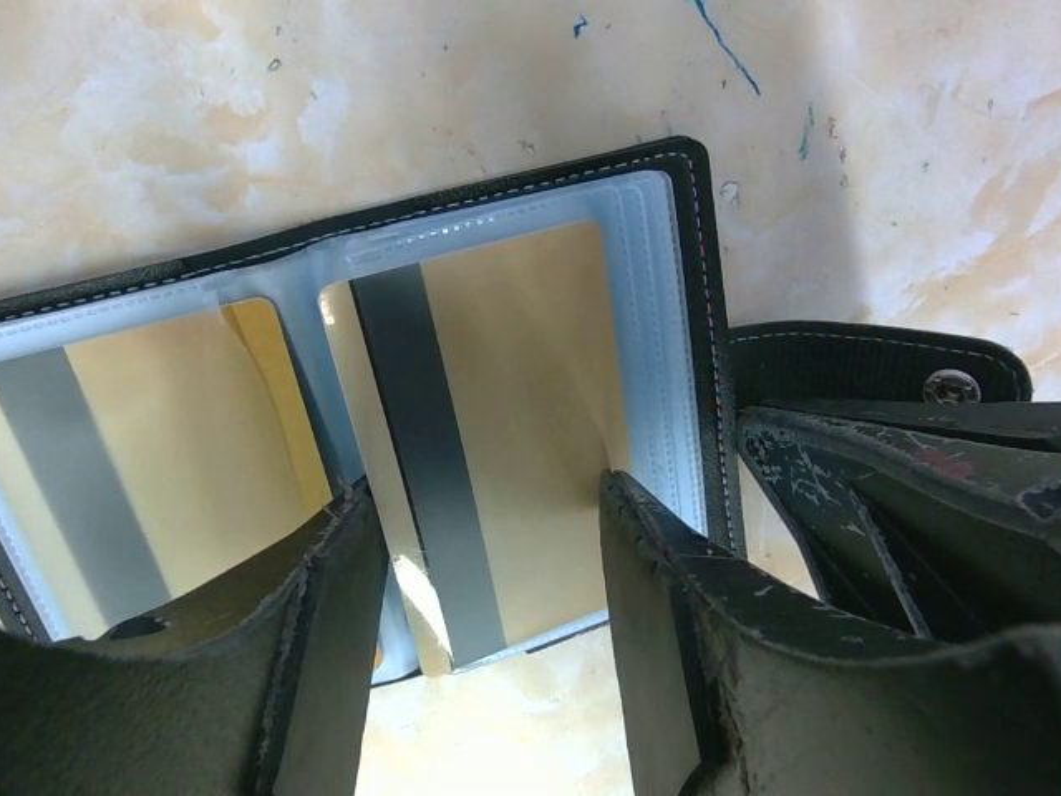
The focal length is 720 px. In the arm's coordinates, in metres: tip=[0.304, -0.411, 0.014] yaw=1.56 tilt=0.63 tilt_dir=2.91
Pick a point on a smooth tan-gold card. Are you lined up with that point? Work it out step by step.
Smooth tan-gold card: at (141, 430)
Where the gripper would land if lowered straight down: (492, 491)
Offset right in the image ≈ -0.063 m
Offset up in the image ≈ 0.019 m
Image right, in the arm's axes = (cos(yaw), sin(yaw)) = (cos(1.56), sin(1.56)) = (0.011, 1.000)
Image up, in the arm's axes = (-sin(yaw), cos(yaw)) = (-1.000, 0.011)
Move = offset right * image right + offset up * image up = -0.063 * (0.011, 1.000) + 0.019 * (-1.000, 0.011) = (-0.020, -0.063) m
New position = tip + move = (0.304, -0.411) + (-0.020, -0.063) = (0.284, -0.474) m
Distance to move = sqrt((-0.020)^2 + (-0.063)^2) = 0.066 m
Lined up (within 0.02 m)? 0.066 >= 0.02, so no
